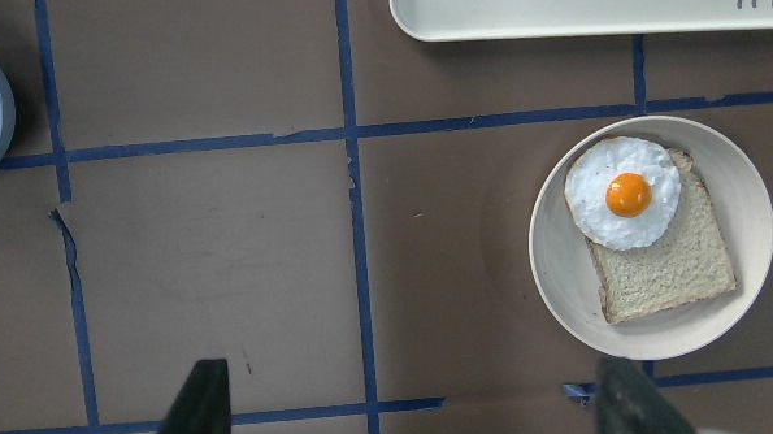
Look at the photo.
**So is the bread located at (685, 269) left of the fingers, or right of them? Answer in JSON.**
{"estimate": "right"}

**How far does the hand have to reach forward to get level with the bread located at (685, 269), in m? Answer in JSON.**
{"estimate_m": 0.325}

